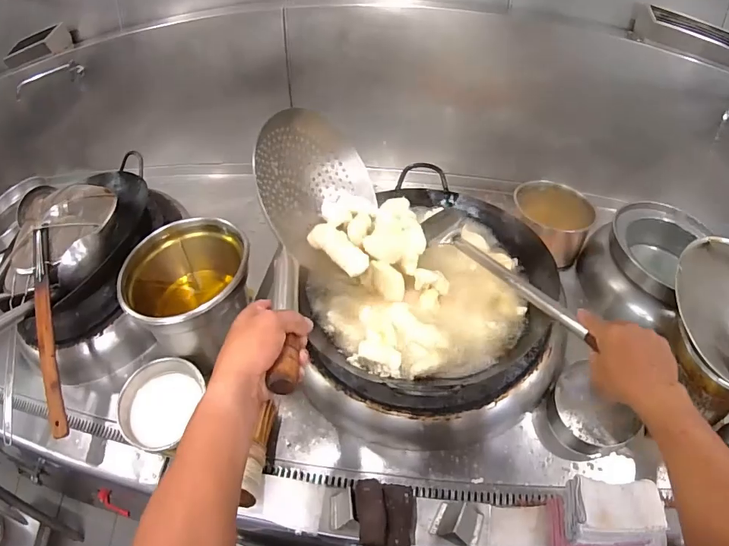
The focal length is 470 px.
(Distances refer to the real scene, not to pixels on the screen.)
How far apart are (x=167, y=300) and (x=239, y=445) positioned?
0.500 metres

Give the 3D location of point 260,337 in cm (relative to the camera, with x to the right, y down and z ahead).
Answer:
(-9.9, 5.8, 43.1)

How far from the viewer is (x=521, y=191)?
101.3 cm

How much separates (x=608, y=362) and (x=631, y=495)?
31.7 centimetres

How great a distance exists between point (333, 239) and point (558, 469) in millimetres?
544

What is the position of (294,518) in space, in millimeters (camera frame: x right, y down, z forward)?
(-118, 358, 626)

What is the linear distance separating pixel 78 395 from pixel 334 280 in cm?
66.6

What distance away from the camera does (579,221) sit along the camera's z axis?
0.974 meters

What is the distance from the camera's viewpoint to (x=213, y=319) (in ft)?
2.453

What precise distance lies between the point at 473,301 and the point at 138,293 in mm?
595

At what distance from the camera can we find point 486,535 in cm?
58.5

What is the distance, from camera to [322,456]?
0.768 metres

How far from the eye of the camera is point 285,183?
0.736 meters

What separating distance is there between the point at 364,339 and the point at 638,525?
1.611ft

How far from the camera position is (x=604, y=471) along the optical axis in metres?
0.674

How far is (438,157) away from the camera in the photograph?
132.9cm

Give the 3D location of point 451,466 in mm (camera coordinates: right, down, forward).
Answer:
(142, 330, 740)

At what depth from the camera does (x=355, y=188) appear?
0.820 metres
